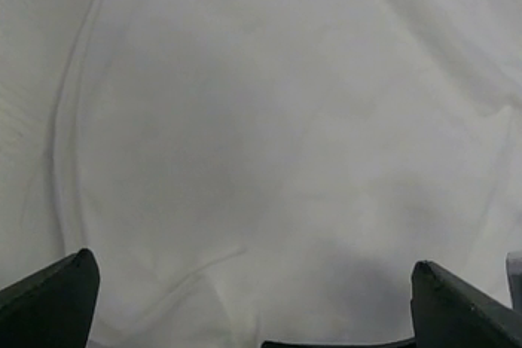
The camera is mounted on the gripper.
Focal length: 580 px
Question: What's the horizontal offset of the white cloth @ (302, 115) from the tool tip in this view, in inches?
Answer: Right: 0.8in

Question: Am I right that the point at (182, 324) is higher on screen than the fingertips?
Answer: No

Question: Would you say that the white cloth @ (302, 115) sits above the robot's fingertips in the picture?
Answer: Yes

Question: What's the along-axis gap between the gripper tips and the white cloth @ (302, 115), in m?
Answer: Roughly 0.205m

